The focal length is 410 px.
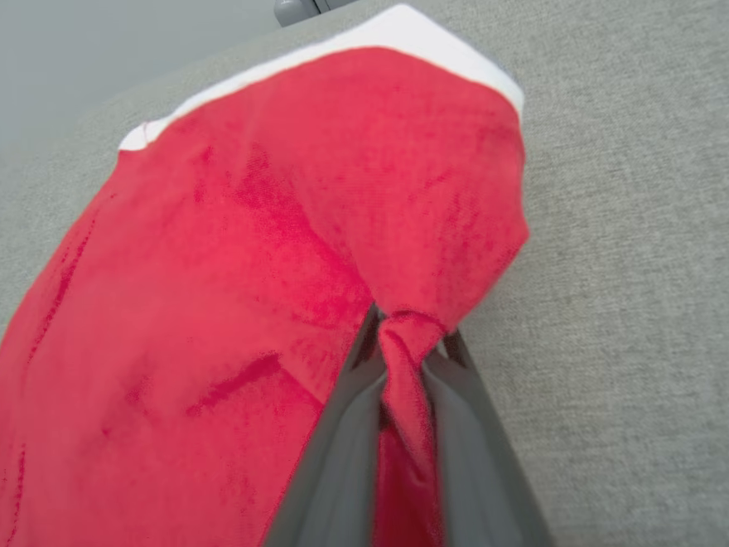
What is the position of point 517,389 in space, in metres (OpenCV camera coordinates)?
(0.047, 0.036, 0.122)

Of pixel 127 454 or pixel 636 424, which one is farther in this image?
pixel 127 454

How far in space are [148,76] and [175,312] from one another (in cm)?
61.6

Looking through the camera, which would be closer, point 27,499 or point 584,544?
point 584,544

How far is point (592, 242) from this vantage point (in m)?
0.130

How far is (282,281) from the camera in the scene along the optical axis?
135 mm

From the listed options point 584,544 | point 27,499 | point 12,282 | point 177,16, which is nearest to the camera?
point 584,544

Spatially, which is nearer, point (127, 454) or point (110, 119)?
point (127, 454)

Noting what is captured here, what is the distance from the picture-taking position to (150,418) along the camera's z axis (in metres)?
0.131

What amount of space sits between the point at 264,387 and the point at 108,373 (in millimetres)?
53

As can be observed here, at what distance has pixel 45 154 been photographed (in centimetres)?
30.1

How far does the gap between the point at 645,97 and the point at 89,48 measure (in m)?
0.689

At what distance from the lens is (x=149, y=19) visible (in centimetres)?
53.5

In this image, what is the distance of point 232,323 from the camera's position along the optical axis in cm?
13.0

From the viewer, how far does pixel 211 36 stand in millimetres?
557

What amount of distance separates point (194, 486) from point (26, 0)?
0.669 meters

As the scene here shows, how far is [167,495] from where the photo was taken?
12.6cm

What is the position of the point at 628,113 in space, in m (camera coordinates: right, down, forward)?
(0.098, -0.059, 0.144)

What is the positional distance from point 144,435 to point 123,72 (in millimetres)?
653

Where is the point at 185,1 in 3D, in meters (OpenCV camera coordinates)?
(-0.220, -0.338, 0.514)

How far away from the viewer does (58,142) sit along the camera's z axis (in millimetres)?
302

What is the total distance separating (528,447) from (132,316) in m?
0.133

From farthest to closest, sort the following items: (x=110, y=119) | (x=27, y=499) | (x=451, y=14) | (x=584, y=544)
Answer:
(x=110, y=119), (x=451, y=14), (x=27, y=499), (x=584, y=544)
